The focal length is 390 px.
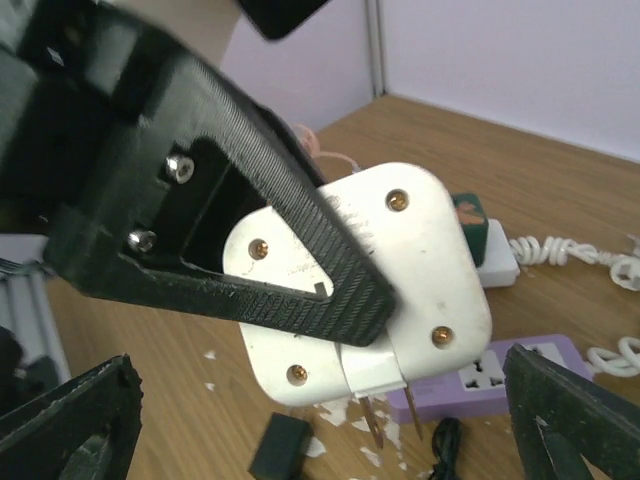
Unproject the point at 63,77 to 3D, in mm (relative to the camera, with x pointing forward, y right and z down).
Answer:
(82, -55, -35)

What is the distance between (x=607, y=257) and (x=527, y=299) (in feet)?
0.31

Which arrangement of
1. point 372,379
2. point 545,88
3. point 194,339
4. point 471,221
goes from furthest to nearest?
point 545,88
point 194,339
point 471,221
point 372,379

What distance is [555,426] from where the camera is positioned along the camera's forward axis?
71 mm

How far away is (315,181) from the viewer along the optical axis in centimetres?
12.5

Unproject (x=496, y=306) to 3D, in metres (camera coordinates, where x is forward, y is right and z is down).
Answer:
(0.394, 0.177, 0.066)

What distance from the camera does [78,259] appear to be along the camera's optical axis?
9.6cm

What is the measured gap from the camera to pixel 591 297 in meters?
0.38

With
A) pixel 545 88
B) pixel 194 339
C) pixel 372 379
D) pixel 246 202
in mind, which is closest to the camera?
pixel 372 379

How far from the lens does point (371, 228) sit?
0.10 m

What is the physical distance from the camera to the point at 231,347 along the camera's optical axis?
41.7cm

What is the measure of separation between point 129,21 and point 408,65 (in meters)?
0.77

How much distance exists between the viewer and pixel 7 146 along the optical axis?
7.8 centimetres

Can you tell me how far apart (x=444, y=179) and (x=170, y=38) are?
1.711ft

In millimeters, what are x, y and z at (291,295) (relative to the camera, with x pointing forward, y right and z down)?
(97, -7, 13)

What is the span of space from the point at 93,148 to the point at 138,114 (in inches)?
0.54

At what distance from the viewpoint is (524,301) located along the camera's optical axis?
0.39 metres

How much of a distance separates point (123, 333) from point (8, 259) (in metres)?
0.27

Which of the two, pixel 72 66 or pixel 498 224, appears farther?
pixel 498 224

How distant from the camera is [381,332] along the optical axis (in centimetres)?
9.9

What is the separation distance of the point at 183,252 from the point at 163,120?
0.04 metres

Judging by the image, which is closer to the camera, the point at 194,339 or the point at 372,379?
the point at 372,379

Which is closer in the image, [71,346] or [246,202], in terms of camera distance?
[246,202]
